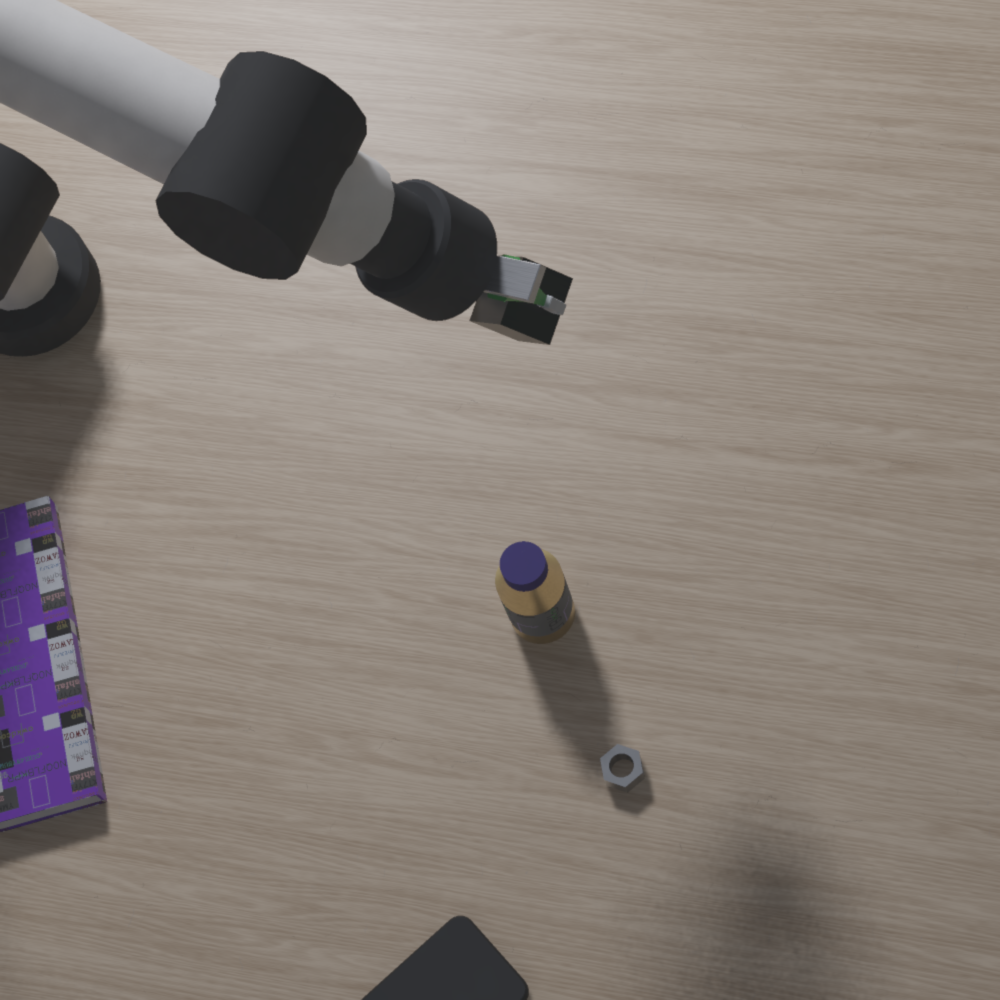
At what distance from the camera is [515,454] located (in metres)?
1.610

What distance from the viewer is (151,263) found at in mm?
1722

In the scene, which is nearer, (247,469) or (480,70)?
(247,469)

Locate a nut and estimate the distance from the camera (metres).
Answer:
(622, 755), 1.500 metres

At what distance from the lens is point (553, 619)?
1.518 m

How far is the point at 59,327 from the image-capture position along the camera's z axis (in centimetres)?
168.3

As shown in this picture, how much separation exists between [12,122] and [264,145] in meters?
0.696

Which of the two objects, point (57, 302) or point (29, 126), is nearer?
point (57, 302)

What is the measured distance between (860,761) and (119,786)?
19.53 inches

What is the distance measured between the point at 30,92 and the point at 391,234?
20.4cm

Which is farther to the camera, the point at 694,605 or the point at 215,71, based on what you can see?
the point at 215,71

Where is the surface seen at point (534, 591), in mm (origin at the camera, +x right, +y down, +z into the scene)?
(22, 59, 1484)

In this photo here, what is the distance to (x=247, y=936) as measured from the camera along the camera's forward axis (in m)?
1.501

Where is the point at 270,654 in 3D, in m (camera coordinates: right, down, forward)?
(-0.157, 0.106, 1.579)

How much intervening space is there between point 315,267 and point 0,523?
11.63 inches

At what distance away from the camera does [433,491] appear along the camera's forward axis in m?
1.609

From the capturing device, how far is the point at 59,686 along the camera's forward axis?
61.94 inches

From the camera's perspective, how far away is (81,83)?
1.195 m
